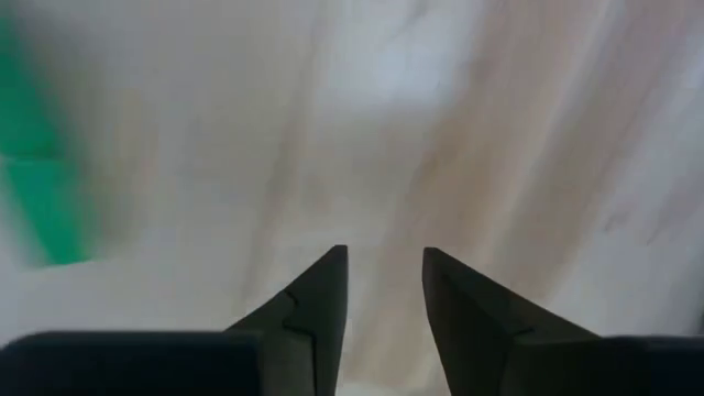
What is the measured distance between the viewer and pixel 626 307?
0.560 ft

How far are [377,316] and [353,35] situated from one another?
10.4cm

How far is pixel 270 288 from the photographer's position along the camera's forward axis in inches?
5.23

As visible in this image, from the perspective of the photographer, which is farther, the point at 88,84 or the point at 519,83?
the point at 519,83

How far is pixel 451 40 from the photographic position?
0.113 m

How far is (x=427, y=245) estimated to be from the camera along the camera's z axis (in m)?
0.138

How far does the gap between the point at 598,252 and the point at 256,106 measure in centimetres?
15.3

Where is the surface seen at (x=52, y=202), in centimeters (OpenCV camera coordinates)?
(-9.2, 0.1, 10.9)

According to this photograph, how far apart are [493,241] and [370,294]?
53mm

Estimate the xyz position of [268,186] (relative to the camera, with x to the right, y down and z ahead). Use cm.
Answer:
(-2.8, -0.4, 11.9)

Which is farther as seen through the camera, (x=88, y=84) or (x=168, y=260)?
(x=168, y=260)

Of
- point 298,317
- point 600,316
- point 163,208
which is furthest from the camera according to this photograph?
point 600,316

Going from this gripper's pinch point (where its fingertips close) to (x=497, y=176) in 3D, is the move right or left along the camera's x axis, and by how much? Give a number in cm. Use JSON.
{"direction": "right", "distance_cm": 4.3}

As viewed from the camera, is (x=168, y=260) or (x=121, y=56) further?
(x=168, y=260)

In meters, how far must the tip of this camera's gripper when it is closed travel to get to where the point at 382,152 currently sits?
0.037

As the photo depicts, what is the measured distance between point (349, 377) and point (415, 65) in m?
0.128

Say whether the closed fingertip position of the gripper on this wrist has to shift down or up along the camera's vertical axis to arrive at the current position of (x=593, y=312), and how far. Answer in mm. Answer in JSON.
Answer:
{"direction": "down", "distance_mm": 35}

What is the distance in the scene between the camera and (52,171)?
106mm

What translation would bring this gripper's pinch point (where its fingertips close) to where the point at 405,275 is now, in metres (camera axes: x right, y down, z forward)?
(0.010, 0.011, 0.032)

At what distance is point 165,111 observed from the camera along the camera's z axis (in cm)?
10.6

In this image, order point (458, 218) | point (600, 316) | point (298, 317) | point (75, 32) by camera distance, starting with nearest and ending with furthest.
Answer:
point (298, 317) → point (75, 32) → point (458, 218) → point (600, 316)

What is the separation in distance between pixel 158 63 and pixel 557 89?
12.9 centimetres

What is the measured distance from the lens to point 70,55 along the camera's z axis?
97 millimetres

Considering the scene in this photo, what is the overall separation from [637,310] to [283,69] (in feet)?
0.640

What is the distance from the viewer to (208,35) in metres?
0.101

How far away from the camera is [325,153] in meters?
0.119

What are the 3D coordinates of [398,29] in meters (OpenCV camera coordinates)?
(0.014, -0.052, 0.109)
